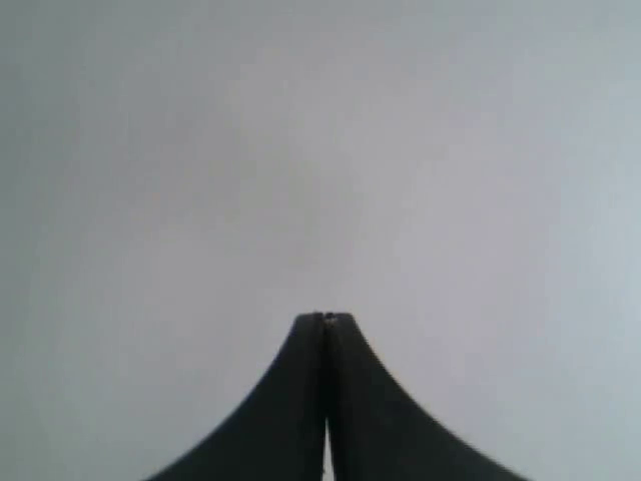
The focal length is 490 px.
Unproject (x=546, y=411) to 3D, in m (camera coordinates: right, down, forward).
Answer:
(0.273, 0.231, 0.597)

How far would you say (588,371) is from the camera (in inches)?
23.47

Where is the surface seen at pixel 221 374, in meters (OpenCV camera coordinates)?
(-0.117, 0.187, 0.596)

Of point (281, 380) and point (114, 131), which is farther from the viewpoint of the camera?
point (114, 131)

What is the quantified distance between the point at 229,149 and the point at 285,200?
92 mm

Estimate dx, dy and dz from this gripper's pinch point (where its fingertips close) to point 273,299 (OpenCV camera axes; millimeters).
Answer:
(-56, 66, 478)

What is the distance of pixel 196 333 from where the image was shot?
59.5 cm

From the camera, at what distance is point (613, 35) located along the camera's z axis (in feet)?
1.974

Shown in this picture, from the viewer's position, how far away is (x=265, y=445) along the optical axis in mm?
66

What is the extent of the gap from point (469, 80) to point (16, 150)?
54.9cm

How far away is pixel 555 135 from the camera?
600mm

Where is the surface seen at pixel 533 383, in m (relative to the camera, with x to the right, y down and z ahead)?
(0.257, 0.198, 0.597)

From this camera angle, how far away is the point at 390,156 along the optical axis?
60.2 centimetres

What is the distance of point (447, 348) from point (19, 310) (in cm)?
51.2

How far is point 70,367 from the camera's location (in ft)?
1.936

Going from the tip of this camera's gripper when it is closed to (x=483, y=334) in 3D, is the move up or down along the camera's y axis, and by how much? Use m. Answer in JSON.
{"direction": "down", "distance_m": 0.108}

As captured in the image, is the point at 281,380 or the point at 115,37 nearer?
the point at 281,380

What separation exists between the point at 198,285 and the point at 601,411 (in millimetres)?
506

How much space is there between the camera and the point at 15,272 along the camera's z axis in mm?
592

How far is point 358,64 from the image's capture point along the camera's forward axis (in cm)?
60.3

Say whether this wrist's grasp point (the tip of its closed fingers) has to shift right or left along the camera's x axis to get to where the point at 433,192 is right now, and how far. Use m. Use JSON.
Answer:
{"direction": "right", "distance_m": 0.137}

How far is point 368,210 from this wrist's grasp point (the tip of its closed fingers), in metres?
0.486

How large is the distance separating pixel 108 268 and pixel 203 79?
0.827 feet

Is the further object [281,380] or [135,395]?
[135,395]

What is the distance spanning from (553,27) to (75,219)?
2.030 ft
